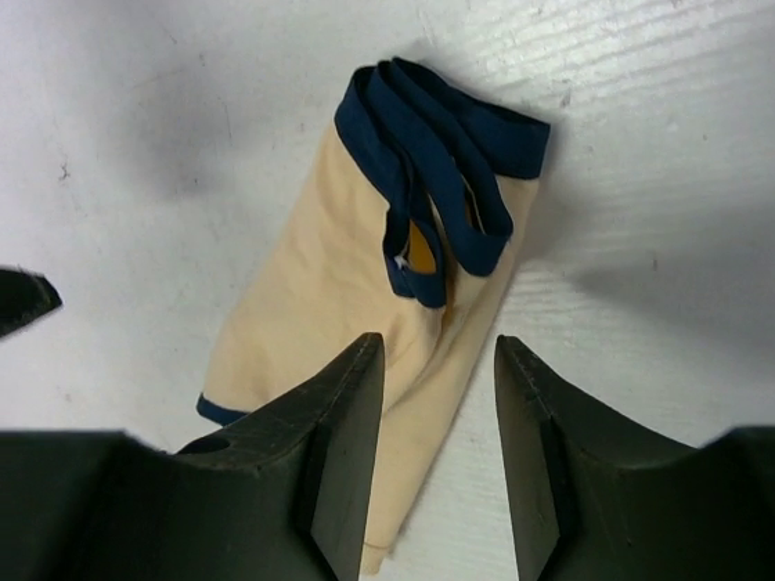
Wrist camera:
In this image, how far are the gripper's fingertips from the cloth @ (397, 246)?
about 1.1 inches
